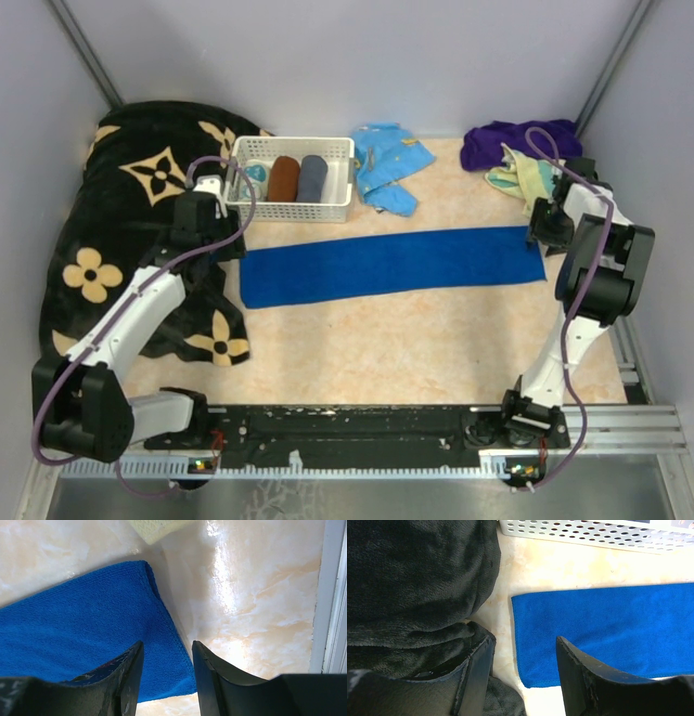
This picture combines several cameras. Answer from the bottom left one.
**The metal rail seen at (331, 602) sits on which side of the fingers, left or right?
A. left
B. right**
B.

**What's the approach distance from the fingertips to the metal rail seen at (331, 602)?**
1.6 centimeters.

